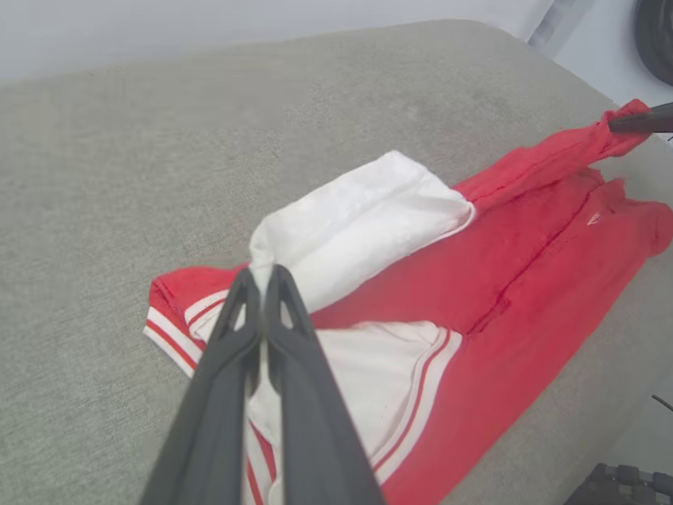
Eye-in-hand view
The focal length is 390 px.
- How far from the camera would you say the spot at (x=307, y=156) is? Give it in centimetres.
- around 33cm
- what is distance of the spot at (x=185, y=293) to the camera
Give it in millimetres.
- around 221mm
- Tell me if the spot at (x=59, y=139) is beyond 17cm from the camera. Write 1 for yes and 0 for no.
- 1
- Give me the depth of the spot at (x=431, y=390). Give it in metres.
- around 0.24m
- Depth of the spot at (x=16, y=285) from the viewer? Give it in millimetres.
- around 207mm
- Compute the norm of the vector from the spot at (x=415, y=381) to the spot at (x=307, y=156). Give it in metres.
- around 0.20m
